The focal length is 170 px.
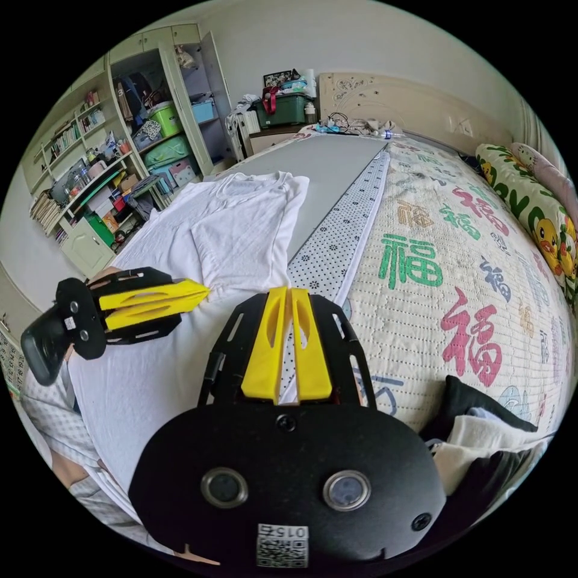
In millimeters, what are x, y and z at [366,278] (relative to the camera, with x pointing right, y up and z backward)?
(128, 23, -254)

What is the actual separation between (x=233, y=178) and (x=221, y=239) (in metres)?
0.39

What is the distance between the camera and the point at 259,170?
60.5 cm

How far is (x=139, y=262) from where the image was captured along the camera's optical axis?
14.54 inches

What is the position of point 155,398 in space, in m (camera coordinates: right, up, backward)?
(-0.202, -0.161, -0.183)

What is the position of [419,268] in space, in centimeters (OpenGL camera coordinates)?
(23.3, 4.2, -24.6)

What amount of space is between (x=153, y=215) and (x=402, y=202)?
0.86 m

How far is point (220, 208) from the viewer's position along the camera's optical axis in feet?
1.42

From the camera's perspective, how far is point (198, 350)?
0.21 metres

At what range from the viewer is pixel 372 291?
0.784ft

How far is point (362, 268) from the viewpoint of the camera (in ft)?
0.87

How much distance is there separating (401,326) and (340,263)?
0.14 meters

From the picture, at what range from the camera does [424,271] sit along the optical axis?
242 millimetres

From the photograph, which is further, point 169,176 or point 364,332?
point 169,176

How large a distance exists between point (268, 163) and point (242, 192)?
33.7 cm

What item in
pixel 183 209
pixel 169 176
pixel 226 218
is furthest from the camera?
pixel 169 176

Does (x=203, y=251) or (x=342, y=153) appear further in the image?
(x=342, y=153)

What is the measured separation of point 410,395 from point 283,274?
0.24 meters

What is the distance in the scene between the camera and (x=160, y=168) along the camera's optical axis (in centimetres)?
170.6

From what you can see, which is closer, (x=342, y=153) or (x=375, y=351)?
(x=375, y=351)

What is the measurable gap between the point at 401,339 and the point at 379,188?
433 millimetres

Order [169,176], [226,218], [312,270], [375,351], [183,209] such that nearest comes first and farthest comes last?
[375,351] → [312,270] → [226,218] → [183,209] → [169,176]

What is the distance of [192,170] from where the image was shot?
7.144ft
